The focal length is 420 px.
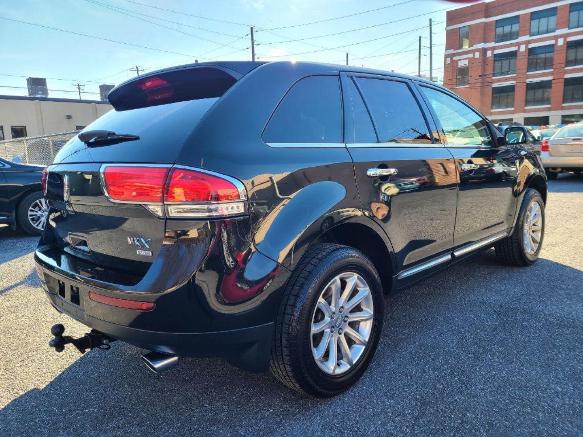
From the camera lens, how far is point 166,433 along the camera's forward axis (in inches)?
79.0

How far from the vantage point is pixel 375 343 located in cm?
247

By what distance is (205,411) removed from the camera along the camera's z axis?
2.17 meters

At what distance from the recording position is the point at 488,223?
12.0 feet

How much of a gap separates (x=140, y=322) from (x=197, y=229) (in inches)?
18.9

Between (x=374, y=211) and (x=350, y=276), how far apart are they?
41cm

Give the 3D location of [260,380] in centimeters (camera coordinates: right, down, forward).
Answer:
(-18, 95, 246)

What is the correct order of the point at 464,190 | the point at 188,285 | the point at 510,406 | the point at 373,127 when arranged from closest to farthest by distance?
the point at 188,285 < the point at 510,406 < the point at 373,127 < the point at 464,190

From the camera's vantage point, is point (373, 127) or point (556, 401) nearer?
point (556, 401)

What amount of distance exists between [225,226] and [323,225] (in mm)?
565

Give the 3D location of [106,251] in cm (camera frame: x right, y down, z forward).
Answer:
(-90, 16, 202)

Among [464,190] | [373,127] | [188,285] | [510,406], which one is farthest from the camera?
[464,190]

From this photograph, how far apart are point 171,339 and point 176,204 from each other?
0.58 meters

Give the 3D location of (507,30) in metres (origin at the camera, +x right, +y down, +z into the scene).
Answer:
(25.87, -22.43, 49.84)

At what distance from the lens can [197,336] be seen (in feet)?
5.90

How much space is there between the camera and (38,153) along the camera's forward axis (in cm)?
1301

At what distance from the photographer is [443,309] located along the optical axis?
3.37 meters

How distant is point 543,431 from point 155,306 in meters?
1.88

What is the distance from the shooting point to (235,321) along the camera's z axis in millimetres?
1837

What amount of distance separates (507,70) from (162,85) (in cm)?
5736

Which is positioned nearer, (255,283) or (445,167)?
(255,283)

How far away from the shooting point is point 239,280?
5.92 ft

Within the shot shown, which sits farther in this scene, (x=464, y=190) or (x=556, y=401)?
(x=464, y=190)
